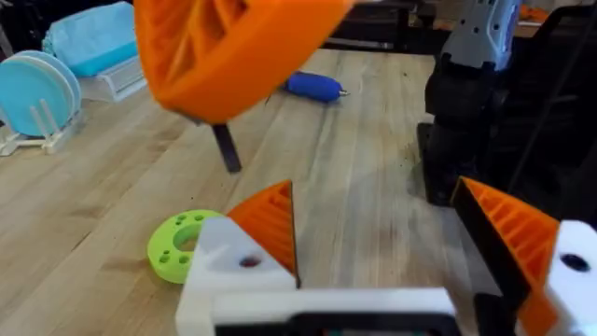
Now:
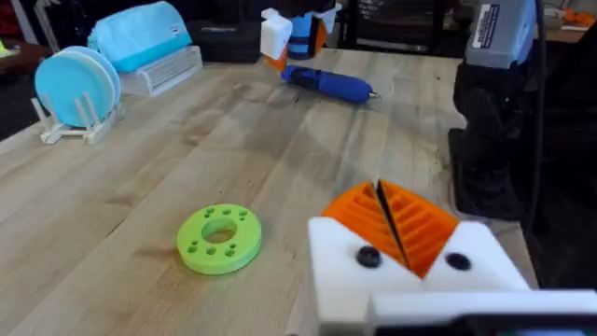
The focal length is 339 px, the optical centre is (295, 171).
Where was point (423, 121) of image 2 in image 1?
[392, 117]
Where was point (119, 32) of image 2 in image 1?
[77, 34]
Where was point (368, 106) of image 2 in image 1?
[338, 104]
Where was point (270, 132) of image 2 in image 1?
[241, 133]
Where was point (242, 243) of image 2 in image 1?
hidden
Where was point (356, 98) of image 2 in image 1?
[327, 97]
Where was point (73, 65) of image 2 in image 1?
[26, 71]
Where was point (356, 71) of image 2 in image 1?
[325, 69]
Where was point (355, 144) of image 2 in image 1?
[327, 142]
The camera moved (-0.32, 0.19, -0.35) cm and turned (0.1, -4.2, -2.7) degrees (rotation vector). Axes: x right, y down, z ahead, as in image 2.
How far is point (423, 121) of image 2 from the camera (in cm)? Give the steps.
Match in image 1: (392, 117)
Lens distortion: small
Without the rotation = (392, 117) rotated by (-0.1, 4.2, 2.7) degrees = (422, 122)
Disparity in x = 422 - 423 = -1 px, too small to triangulate
Estimated depth ≈ 59.7 cm
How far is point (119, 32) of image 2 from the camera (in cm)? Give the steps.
Match in image 1: (77, 34)
Lens distortion: small
Without the rotation = (77, 34) rotated by (-0.1, 4.2, 2.7) degrees = (117, 31)
Disparity in x = 117 - 119 = -2 px, too small to triangulate
Estimated depth ≈ 63.6 cm
